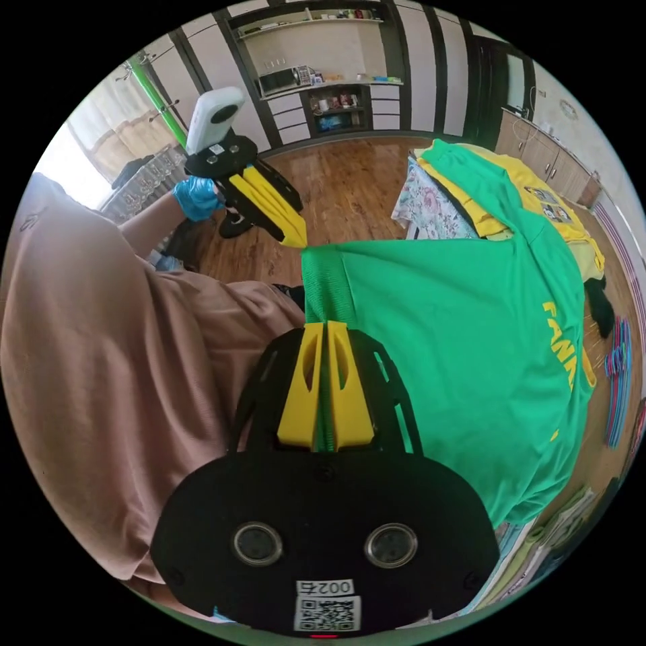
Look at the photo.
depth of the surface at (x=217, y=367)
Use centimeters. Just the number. 12.5
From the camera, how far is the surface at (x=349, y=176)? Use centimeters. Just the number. 131.3
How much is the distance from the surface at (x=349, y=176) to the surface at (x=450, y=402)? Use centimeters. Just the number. 178.1
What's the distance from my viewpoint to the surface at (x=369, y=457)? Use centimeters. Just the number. 4.8
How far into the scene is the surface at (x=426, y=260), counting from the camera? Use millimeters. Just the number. 274
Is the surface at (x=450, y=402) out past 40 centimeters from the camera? no
